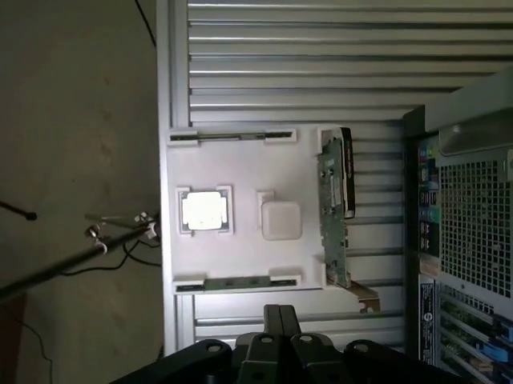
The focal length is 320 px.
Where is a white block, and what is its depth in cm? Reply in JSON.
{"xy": [280, 221], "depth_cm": 23.2}
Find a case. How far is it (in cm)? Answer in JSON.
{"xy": [469, 239], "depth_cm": 29.3}
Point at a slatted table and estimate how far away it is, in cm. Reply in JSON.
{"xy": [296, 64], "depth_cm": 38.4}
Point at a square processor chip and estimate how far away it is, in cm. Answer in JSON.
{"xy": [203, 212], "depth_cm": 35.9}
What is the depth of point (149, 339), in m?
1.227
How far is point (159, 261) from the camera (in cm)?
122.4
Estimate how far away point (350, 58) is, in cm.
38.6
